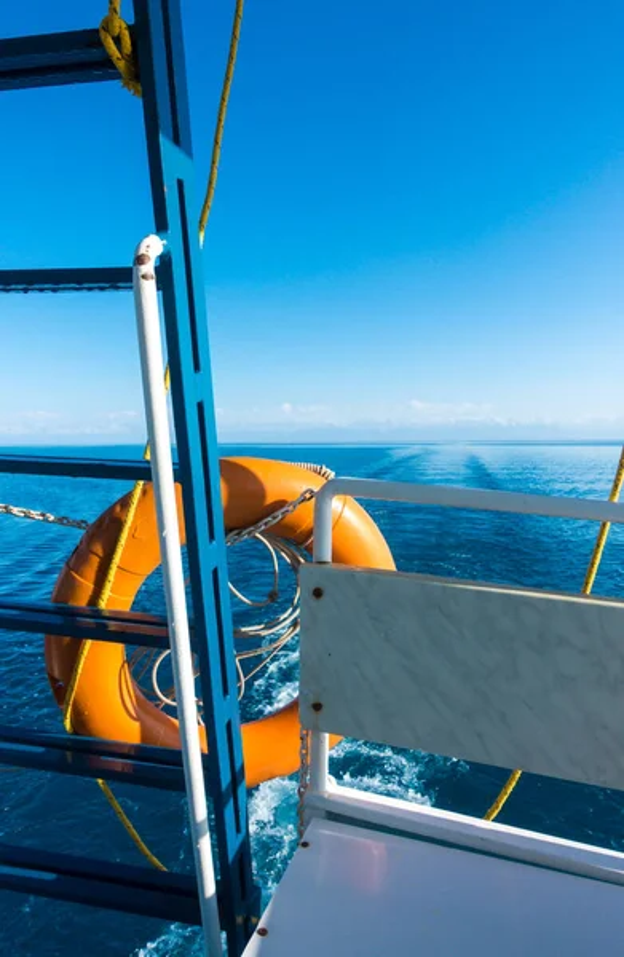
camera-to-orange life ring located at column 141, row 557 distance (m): 1.29
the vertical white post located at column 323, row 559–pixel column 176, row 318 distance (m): 0.33
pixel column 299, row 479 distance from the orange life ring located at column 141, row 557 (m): 0.35
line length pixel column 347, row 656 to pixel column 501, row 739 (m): 0.20
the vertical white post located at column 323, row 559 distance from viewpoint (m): 0.81
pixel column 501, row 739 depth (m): 0.76
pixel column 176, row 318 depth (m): 0.76
